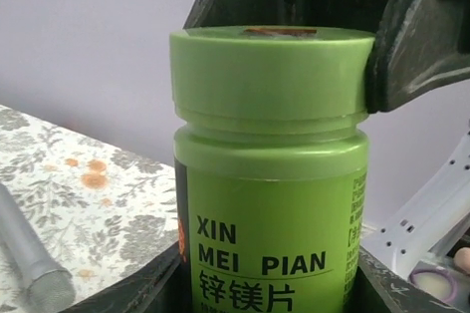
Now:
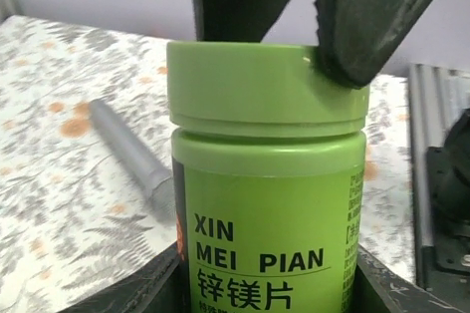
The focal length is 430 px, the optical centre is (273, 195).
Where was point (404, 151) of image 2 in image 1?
hidden
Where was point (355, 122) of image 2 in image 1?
moved
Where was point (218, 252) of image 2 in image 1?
moved
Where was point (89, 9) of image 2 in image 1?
[6, 89]
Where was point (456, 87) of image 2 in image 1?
hidden
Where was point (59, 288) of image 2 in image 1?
out of view
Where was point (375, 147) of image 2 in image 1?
hidden
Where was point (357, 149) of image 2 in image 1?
moved
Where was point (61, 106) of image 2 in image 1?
out of view
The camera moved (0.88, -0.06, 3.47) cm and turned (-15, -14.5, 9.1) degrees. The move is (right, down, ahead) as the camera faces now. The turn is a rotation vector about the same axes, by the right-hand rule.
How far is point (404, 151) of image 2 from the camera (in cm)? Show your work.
Same point in image 1: hidden, so can't triangulate
Estimated depth ≈ 61.9 cm
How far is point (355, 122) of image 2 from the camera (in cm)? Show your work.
Same point in image 1: it moved, so can't triangulate
Estimated depth ≈ 9.7 cm
